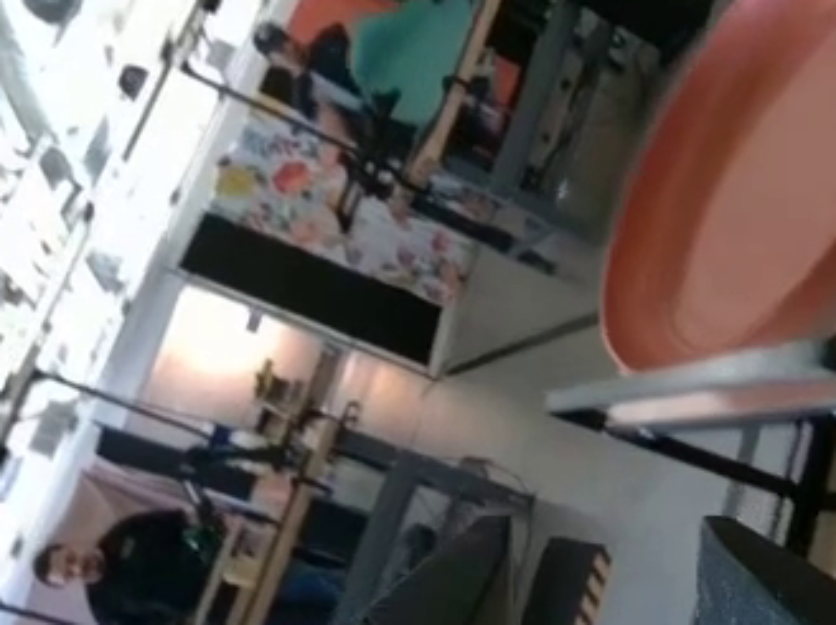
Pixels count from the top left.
Projected onto the approach axis, the distance from the fingertips to the orange-red plate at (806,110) comes to 27.6 centimetres.
Measured sideways from the fingers, the position of the orange-red plate is 10.3 centimetres to the right.
